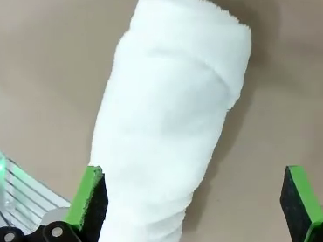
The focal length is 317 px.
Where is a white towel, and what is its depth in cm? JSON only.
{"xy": [162, 151], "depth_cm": 18.4}
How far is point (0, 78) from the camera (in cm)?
32.3
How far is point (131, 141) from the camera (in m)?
0.181
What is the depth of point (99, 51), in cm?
27.0
